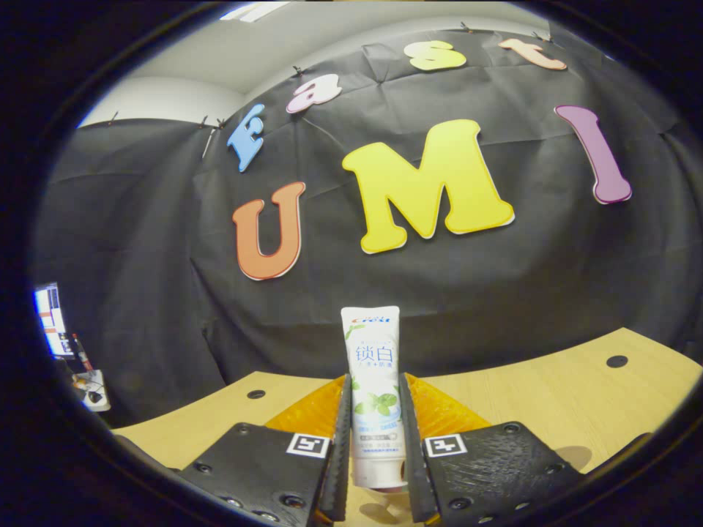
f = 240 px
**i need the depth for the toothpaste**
11.0 cm

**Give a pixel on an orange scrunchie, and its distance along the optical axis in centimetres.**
not in this picture

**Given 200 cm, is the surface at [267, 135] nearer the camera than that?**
yep

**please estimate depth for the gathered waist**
no gathered waist visible

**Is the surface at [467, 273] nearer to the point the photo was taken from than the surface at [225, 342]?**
yep

